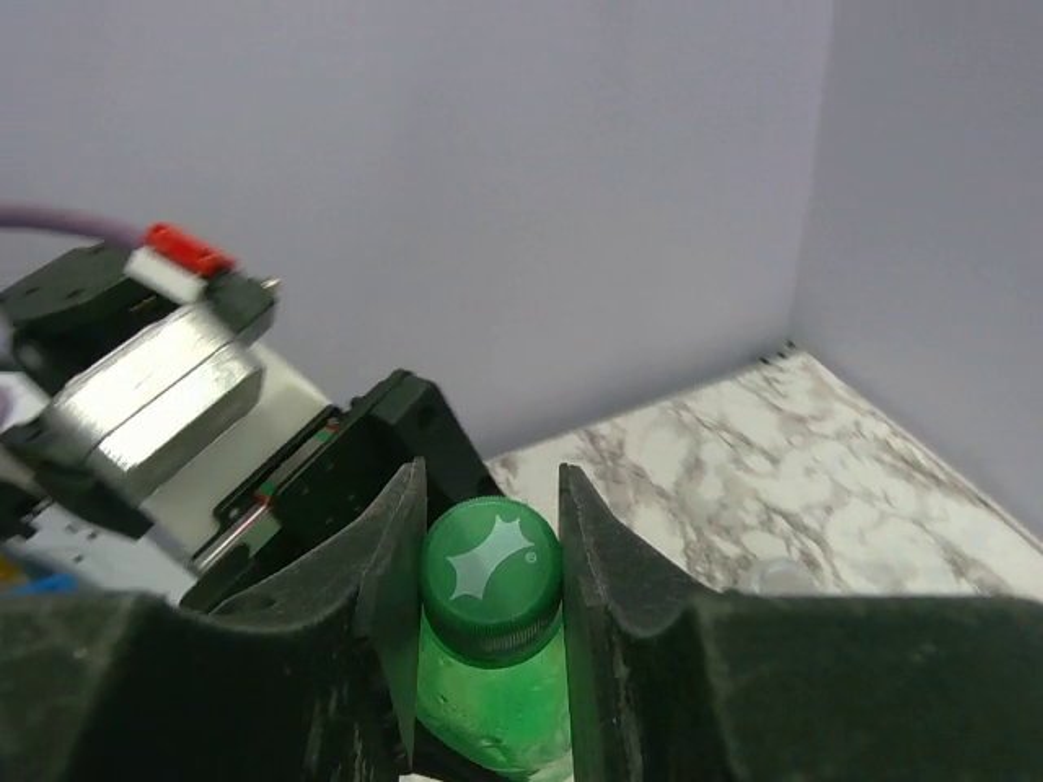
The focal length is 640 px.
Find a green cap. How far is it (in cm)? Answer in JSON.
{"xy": [491, 569], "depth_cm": 12.1}
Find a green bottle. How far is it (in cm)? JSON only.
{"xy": [494, 685], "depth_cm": 12.8}
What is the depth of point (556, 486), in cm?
82.3
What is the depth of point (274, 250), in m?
0.639
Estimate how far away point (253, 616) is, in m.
0.068
